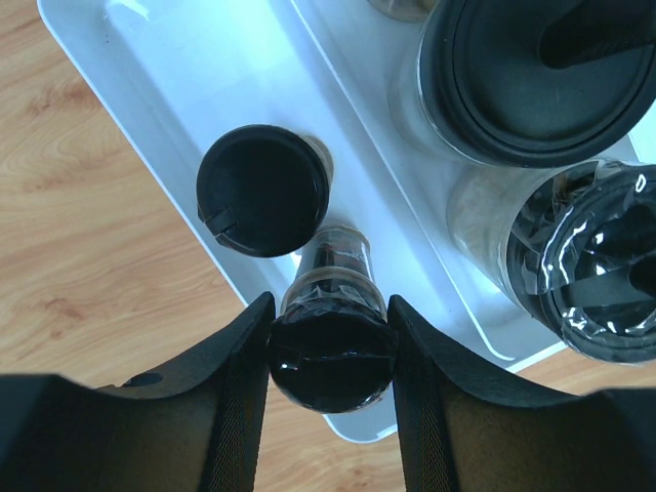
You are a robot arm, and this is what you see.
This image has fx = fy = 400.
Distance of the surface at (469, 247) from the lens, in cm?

19.3cm

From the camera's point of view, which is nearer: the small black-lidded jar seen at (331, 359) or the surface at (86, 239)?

The small black-lidded jar seen at (331, 359)

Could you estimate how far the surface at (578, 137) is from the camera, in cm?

10.9cm

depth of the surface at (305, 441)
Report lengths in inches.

10.7in

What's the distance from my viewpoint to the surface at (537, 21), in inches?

3.8in

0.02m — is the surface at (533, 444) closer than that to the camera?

No

